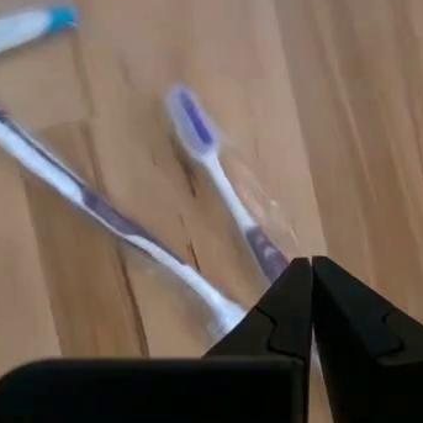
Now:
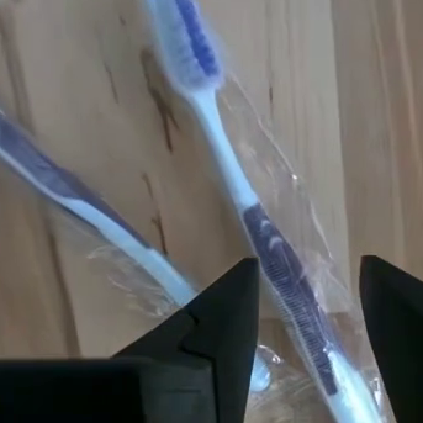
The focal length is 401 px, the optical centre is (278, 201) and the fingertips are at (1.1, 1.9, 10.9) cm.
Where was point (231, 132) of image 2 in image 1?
[232, 179]
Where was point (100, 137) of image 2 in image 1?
[148, 193]
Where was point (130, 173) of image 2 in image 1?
[170, 214]
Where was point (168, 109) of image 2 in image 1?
[190, 170]
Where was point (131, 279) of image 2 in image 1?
[174, 286]
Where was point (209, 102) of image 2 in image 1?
[213, 162]
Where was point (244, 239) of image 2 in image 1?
[249, 251]
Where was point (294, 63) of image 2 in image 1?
[269, 128]
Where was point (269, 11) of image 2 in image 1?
[248, 98]
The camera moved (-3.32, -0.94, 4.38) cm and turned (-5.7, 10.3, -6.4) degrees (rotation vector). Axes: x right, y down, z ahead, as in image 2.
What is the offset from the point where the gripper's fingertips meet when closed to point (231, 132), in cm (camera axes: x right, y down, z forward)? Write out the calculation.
Match in image 1: (232, 179)
Lens distortion: small
Corrected for the turn = (232, 179) rotated by (5.7, -10.3, 6.4) degrees = (161, 128)
Shift in x = 161 - 231 = -70 px
Pixels from centre = 161 - 278 = -117 px
Depth = (focal length * move right - pixels from centre * move ahead) / shift = (401 * (-3.32) - (-117) * 4.38) / (-70) = (-1331.32 - (-512.46)) / (-70) = -818.86 / (-70) = 11.7 cm
Right of the camera = (x - centre x) * depth / focal length = (231 - 278) * 11.7 / 401 = -1.4 cm
Down from the camera = (y - centre y) * depth / focal length = (132 - 201) * 11.7 / 401 = -2.0 cm
Offset = (right, down, depth) - fingertips = (-1.4, -2.0, 11.7) - (1.1, 1.9, 10.9) = (-2.5, -3.9, 0.8) cm
Would the fingertips close on that exact spot? no
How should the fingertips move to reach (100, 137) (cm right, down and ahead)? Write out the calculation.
Match in image 1: (148, 193)
Lens distortion: small
Corrected for the turn = (148, 193) rotated by (5.7, -10.3, 6.4) degrees = (65, 131)
Shift in x = 65 - 100 = -35 px
Pixels from centre = 65 - 278 = -213 px
Depth = (focal length * move right - pixels from centre * move ahead) / shift = (401 * (-3.32) - (-213) * 4.38) / (-35) = (-1331.32 - (-932.94)) / (-35) = -398.38 / (-35) = 11.4 cm
Right of the camera = (x - centre x) * depth / focal length = (100 - 278) * 11.4 / 401 = -5.1 cm
Down from the camera = (y - centre y) * depth / focal length = (137 - 201) * 11.4 / 401 = -1.8 cm
Offset = (right, down, depth) - fingertips = (-5.1, -1.8, 11.4) - (1.1, 1.9, 10.9) = (-6.2, -3.7, 0.5) cm
Would the fingertips close on that exact spot? no
